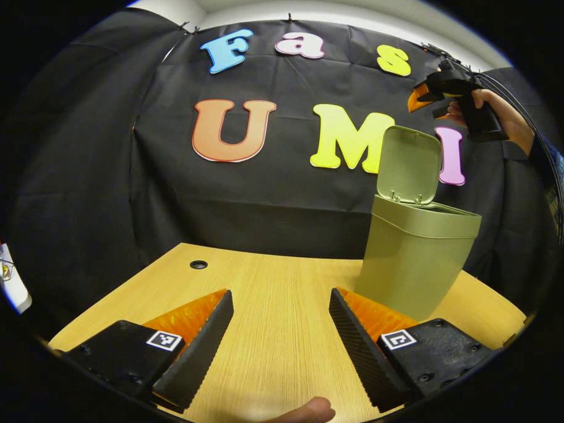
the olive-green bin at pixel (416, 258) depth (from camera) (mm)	235
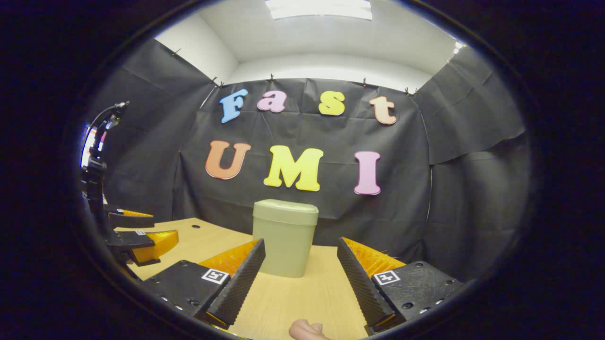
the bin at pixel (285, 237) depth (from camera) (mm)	417
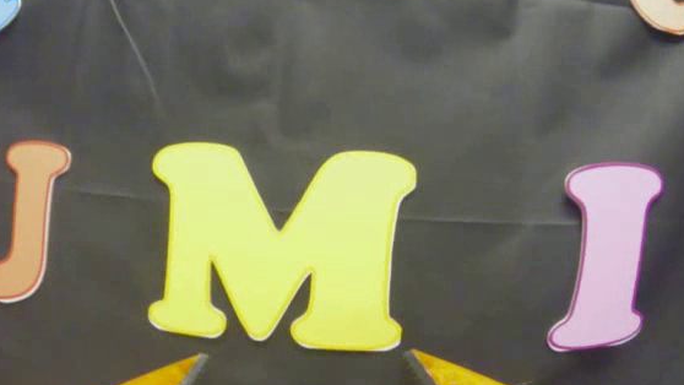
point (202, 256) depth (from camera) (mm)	484
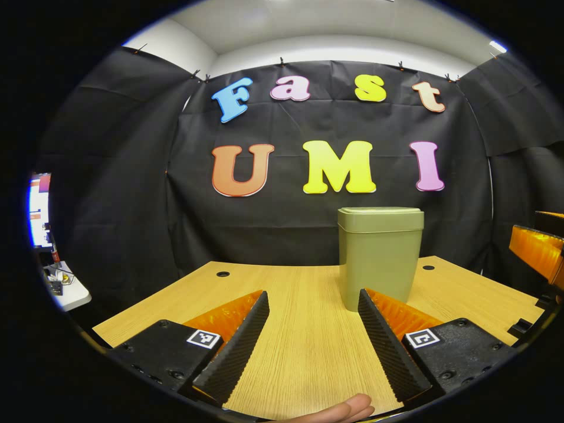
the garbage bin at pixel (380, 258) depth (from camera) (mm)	340
